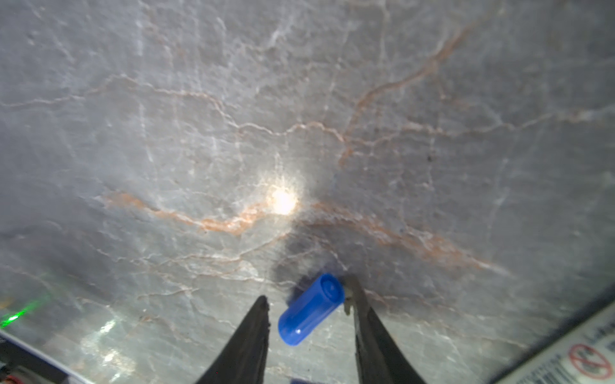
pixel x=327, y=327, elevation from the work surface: 0.0 cm
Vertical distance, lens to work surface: 7.0 cm
